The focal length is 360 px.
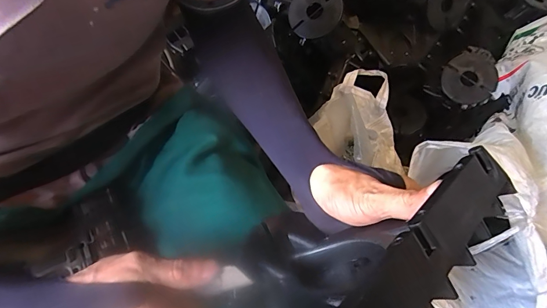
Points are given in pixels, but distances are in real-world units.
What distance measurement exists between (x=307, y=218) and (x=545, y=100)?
59.7 centimetres

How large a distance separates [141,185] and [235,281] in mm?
192

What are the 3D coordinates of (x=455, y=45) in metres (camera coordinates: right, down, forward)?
(0.502, -0.300, 0.987)

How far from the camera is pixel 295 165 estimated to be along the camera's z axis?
0.332 m

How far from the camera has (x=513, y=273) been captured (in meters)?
0.778

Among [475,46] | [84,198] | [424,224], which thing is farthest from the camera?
[475,46]

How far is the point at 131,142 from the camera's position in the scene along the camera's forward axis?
0.432 meters

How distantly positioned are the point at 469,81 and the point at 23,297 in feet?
3.031

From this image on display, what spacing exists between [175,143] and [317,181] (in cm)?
20.1

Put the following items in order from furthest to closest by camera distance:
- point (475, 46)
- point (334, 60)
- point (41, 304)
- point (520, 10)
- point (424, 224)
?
1. point (520, 10)
2. point (475, 46)
3. point (334, 60)
4. point (41, 304)
5. point (424, 224)

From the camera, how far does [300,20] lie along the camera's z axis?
770 mm

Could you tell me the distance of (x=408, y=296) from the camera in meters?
0.188

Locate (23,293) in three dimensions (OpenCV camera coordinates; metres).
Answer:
(-0.174, 0.097, 0.257)

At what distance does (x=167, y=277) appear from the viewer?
26.8cm

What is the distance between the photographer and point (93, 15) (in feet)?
0.923

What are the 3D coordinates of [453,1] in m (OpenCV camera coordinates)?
(0.433, -0.367, 0.855)

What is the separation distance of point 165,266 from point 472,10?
3.593 ft

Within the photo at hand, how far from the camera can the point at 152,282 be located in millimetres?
264

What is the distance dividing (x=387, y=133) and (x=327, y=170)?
531 millimetres

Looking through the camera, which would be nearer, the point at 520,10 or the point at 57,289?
the point at 57,289

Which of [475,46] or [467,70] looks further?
[475,46]

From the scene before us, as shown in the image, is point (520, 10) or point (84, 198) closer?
point (84, 198)

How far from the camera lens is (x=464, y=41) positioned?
0.998 meters
